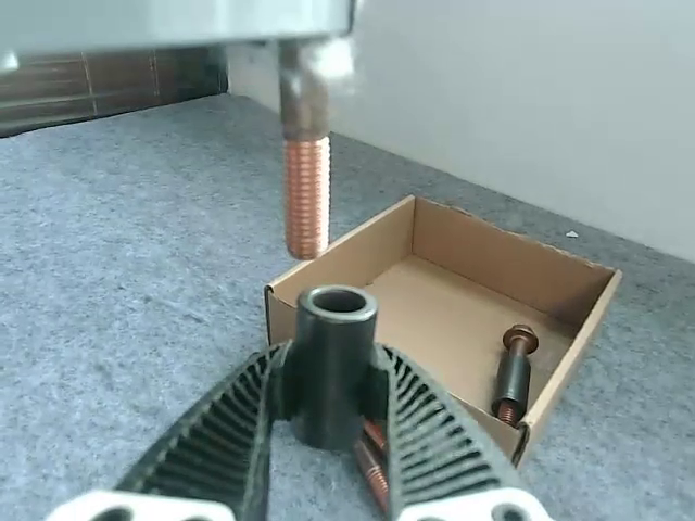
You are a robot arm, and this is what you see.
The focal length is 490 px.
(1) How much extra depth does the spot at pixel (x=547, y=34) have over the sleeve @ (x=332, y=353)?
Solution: 0.313 metres
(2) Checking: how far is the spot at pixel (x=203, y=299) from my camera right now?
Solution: 0.336 metres
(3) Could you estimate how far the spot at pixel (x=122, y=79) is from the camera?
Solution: 0.649 metres
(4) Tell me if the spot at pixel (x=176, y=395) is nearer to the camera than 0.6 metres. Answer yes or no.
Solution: yes
